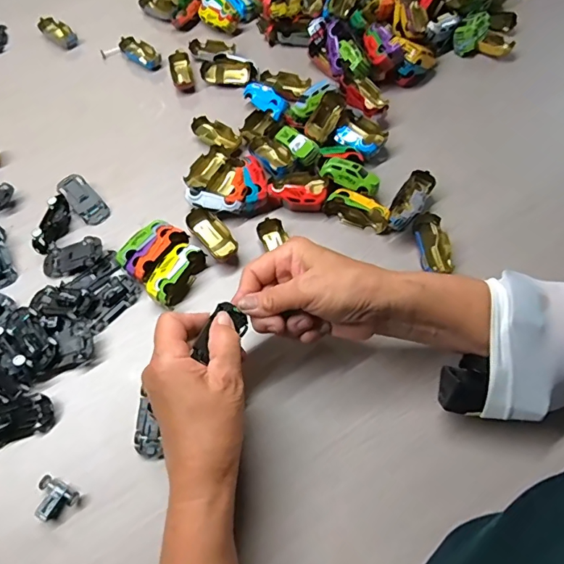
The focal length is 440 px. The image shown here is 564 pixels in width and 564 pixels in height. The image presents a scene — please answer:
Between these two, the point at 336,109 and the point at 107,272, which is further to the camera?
the point at 336,109

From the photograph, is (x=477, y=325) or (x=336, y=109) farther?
(x=336, y=109)

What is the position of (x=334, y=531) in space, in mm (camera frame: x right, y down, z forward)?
(39, 191, 353)

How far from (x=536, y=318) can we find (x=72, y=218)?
0.447m

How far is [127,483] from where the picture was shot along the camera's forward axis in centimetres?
36.0

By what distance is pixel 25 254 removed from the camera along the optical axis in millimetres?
444

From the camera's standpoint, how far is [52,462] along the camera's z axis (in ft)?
1.187

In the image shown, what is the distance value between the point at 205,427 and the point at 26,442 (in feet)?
0.625

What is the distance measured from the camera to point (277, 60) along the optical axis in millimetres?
607

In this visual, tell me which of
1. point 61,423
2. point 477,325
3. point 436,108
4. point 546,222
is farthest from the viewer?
point 436,108

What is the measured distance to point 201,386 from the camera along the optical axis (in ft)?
0.972

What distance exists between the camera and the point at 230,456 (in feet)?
0.958

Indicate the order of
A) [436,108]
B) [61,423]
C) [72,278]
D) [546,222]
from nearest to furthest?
[61,423], [72,278], [546,222], [436,108]

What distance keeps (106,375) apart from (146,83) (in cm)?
39.4

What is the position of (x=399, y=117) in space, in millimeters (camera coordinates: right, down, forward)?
(144, -204, 538)

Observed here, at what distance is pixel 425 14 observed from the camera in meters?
0.563

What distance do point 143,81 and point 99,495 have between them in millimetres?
496

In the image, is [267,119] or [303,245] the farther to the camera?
[267,119]

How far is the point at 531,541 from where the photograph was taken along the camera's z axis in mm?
242

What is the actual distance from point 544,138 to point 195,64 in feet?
1.505

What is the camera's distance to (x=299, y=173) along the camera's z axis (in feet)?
1.580

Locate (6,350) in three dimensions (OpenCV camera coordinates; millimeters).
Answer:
(-246, 60, 380)

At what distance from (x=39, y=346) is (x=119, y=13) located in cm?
53.0
